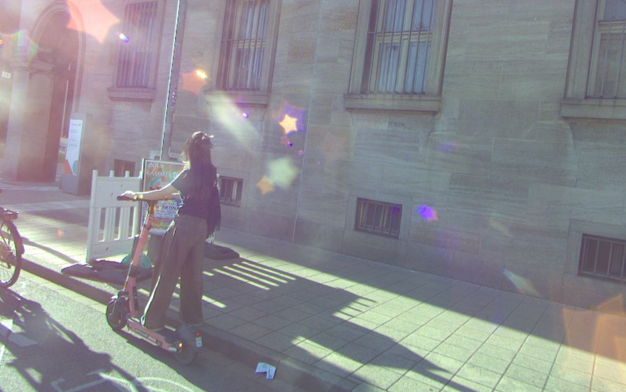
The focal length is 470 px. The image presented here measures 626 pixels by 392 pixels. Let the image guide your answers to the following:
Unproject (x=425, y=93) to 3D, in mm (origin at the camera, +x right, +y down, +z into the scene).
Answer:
(1779, -1551, 7248)

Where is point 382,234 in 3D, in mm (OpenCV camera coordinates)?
(1134, 596, 7639)

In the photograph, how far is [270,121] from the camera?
8.82 metres

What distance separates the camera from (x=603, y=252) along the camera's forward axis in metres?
5.91

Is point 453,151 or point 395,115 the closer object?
point 453,151

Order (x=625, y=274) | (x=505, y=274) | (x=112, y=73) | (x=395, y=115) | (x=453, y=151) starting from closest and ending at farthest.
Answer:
(x=625, y=274)
(x=505, y=274)
(x=453, y=151)
(x=395, y=115)
(x=112, y=73)

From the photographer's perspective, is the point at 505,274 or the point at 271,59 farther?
the point at 271,59

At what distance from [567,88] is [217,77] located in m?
6.43

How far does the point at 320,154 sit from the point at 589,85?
13.8 ft

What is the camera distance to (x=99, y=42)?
12.0 metres

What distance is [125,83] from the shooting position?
37.5 ft

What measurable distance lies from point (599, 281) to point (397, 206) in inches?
120

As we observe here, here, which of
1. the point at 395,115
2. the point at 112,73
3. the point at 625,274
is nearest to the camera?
the point at 625,274

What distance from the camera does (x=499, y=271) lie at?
643 centimetres

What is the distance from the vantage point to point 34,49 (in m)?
13.9

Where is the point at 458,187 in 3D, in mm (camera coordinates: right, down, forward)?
(2153, -125, 6813)

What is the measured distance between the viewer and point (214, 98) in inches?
374

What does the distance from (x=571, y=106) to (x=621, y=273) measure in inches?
84.8

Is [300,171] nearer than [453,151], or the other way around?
[453,151]

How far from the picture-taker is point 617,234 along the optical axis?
5693 millimetres

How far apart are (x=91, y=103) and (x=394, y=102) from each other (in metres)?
8.43

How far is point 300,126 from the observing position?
8.43m

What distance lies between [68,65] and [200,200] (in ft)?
44.3
